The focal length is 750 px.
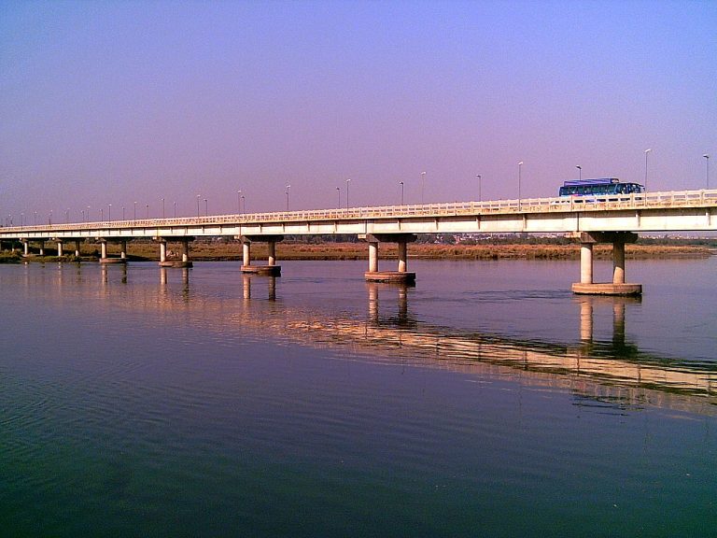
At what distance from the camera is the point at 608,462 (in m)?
17.7

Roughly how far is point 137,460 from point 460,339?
952 inches

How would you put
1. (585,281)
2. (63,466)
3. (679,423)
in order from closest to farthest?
(63,466)
(679,423)
(585,281)

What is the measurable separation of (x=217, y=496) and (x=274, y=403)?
8241 millimetres

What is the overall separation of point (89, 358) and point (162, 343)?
17.6 feet

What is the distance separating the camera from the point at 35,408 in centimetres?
2309

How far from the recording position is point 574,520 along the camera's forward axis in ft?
46.8

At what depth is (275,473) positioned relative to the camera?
1694 centimetres

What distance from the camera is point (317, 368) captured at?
30.2 m

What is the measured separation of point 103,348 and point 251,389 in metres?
12.7

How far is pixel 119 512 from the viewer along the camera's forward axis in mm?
14766

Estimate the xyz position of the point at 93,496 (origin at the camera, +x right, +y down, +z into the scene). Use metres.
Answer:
(-5.47, 4.70, 15.61)

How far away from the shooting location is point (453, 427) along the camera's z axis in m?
20.8

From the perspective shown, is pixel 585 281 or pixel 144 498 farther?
pixel 585 281

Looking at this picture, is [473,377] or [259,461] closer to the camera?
[259,461]

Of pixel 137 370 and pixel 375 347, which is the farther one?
pixel 375 347

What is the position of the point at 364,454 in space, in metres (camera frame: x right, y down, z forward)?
(0.15, 4.48, 18.25)

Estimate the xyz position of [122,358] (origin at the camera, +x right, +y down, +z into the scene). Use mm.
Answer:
(-10218, 3865, 32719)

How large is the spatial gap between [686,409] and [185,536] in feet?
53.4

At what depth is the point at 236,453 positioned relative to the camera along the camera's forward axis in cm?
1841

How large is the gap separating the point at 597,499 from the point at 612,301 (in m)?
49.3

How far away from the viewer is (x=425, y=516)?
14.5 metres

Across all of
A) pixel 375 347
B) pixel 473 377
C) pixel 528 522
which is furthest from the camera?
pixel 375 347
